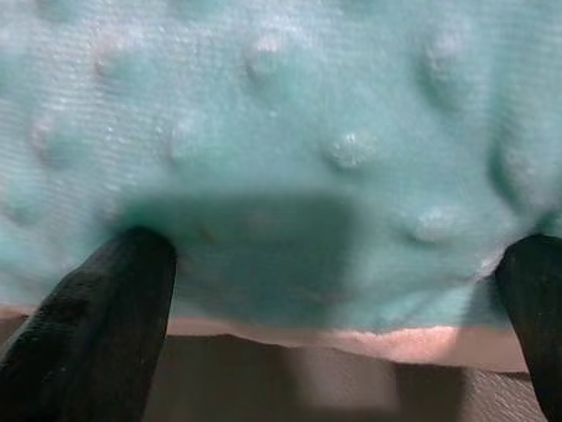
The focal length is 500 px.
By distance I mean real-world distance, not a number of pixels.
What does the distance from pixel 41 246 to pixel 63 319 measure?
43 mm

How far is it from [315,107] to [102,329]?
1.78 inches

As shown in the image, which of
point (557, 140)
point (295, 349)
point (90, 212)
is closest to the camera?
point (557, 140)

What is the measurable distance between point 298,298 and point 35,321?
50 millimetres

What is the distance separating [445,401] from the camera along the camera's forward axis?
0.139 metres

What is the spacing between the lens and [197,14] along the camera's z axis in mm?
77

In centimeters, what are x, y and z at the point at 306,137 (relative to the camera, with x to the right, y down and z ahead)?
(0.4, -1.2, 8.0)

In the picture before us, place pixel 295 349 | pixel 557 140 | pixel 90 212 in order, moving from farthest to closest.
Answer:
pixel 295 349 → pixel 90 212 → pixel 557 140

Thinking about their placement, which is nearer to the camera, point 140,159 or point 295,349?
point 140,159

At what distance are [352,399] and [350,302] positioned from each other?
6.3cm

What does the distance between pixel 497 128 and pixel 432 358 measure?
0.057 metres

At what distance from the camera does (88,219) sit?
9.9 cm

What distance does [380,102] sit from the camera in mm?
76

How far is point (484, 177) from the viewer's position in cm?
8.0

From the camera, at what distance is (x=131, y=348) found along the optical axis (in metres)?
0.079

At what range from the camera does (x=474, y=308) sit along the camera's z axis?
100 mm

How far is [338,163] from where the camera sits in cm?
8.1

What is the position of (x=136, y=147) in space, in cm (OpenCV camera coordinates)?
(-2.5, -1.1, 8.8)

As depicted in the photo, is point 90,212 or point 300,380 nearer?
point 90,212

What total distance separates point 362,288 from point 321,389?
69mm

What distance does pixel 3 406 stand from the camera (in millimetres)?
58

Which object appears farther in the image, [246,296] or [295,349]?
[295,349]

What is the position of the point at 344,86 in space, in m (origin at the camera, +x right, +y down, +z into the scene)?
(0.010, -0.019, 0.076)
